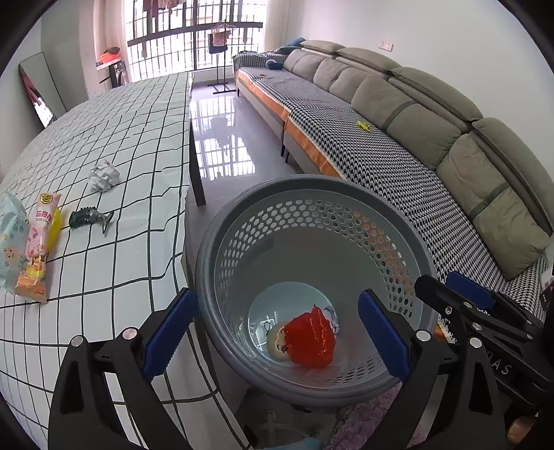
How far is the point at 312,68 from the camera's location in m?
1.641

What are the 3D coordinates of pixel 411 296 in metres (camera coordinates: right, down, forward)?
(0.168, 0.080, 0.218)

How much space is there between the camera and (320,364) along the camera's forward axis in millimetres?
267

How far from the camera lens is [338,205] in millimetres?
293

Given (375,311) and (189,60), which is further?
(189,60)

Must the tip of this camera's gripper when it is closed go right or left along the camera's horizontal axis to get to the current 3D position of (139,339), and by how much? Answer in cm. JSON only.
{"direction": "left", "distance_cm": 5.3}

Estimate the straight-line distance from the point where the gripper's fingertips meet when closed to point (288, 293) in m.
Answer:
0.324

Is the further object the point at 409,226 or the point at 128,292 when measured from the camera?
the point at 409,226

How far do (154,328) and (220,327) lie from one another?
85mm

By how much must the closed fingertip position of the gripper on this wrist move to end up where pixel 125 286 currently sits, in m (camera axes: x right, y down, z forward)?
(-0.121, 0.009, 0.003)

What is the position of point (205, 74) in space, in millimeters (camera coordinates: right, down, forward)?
(-1168, -2555, 2621)

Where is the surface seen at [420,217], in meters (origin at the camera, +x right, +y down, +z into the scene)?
(0.510, -0.052, 0.631)

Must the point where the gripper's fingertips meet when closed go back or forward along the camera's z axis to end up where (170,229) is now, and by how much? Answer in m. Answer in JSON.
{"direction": "forward", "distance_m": 0.028}

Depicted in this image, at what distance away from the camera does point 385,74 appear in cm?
111.9

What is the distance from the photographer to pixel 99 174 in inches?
7.10

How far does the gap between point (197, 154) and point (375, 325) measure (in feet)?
5.582

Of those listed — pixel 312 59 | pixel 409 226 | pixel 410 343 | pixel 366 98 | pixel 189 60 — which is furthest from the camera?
pixel 189 60

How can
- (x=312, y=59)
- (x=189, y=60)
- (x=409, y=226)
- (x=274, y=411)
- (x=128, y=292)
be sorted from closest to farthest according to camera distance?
(x=128, y=292) → (x=409, y=226) → (x=274, y=411) → (x=312, y=59) → (x=189, y=60)

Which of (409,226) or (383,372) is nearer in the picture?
(383,372)

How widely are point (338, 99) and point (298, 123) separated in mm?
689

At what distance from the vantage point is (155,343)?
0.064 m

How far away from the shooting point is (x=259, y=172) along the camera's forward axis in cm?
141.2

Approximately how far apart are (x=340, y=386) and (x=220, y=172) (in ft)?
4.671

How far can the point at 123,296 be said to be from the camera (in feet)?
0.424

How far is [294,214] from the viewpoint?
307 millimetres

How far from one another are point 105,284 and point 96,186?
0.137 meters

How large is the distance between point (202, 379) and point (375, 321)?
9.9cm
